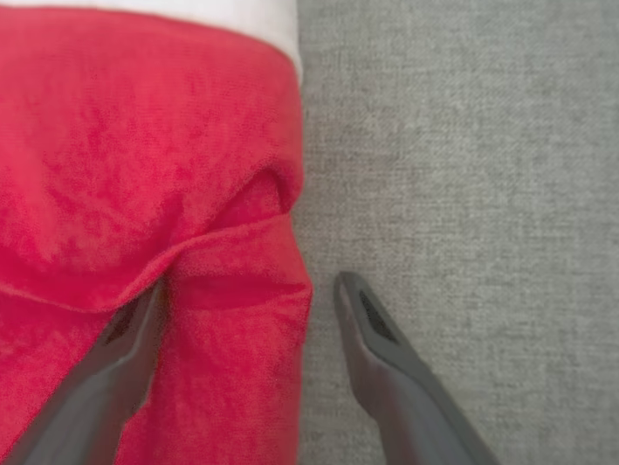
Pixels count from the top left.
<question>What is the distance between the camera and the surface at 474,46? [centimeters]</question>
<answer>10.0 cm</answer>
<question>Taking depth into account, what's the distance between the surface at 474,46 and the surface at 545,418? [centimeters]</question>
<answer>7.9 cm</answer>
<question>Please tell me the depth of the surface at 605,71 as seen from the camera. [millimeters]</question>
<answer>96 mm</answer>
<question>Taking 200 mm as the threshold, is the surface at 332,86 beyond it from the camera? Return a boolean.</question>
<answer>False</answer>
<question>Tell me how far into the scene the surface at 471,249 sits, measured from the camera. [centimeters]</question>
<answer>9.1 cm</answer>
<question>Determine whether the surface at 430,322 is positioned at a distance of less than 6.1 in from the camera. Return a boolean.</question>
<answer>True</answer>
